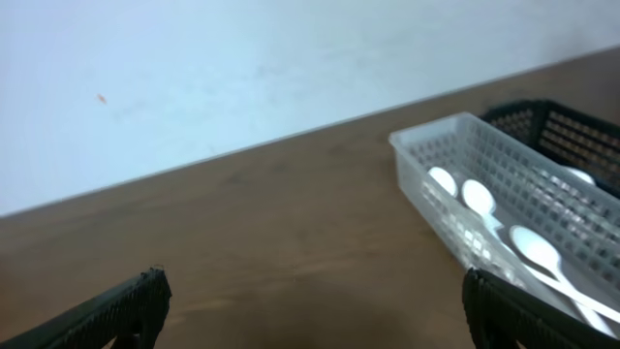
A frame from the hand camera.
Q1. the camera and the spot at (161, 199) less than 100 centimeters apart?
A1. yes

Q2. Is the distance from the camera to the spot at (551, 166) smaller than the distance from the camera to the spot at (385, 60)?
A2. yes

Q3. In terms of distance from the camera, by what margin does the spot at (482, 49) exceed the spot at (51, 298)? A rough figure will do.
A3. about 24 centimeters

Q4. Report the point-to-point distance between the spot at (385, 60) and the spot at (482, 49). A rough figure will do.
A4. about 23 centimeters

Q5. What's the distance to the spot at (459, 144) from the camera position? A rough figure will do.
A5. about 46 centimeters

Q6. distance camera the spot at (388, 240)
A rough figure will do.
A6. about 40 centimeters

